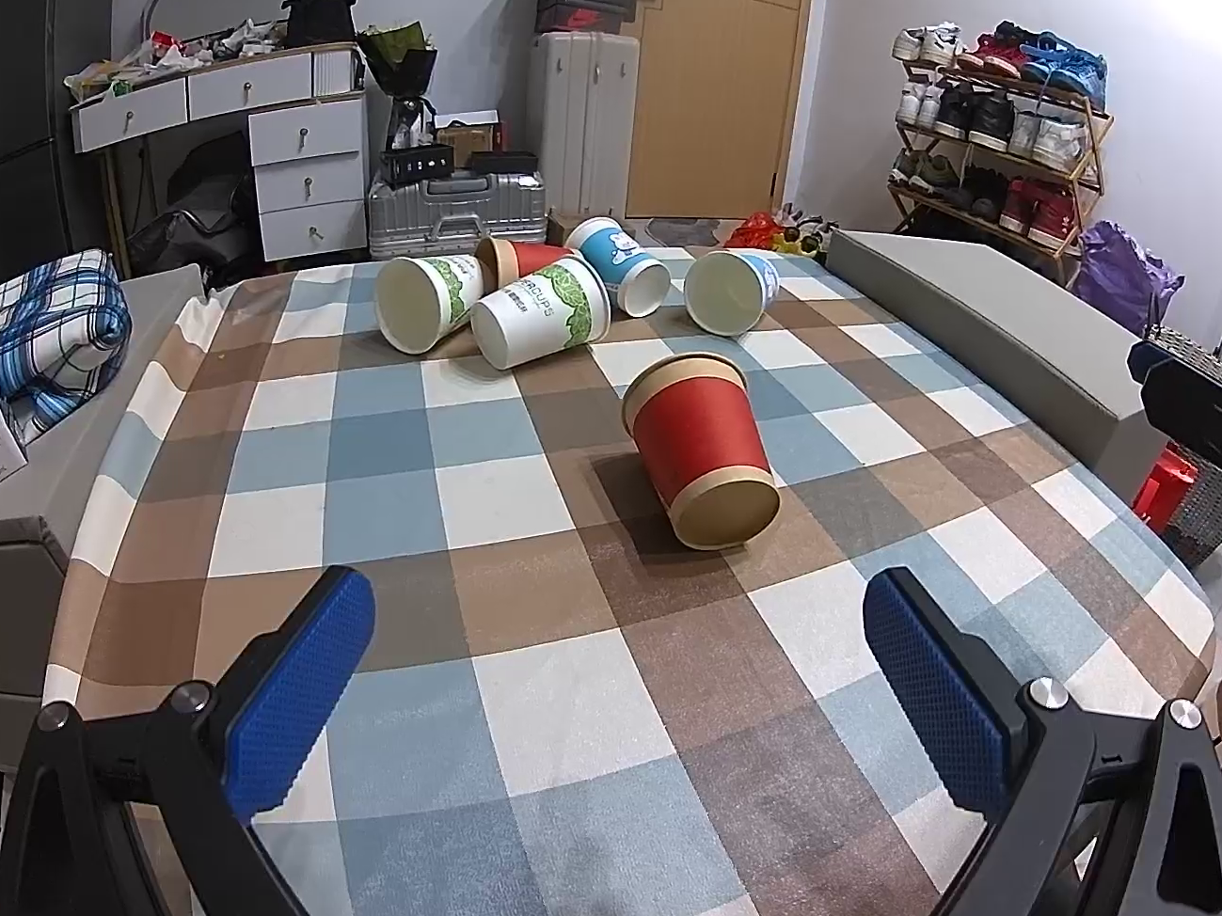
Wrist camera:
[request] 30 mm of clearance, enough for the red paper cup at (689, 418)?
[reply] no
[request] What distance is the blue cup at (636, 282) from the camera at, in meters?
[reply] ~0.478 m
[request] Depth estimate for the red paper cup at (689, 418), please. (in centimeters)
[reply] ~27.5 cm
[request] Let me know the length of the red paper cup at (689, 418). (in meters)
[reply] ~0.099 m
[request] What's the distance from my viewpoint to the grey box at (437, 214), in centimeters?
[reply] ~137.7 cm
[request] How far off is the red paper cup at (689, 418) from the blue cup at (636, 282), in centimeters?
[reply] ~23.2 cm
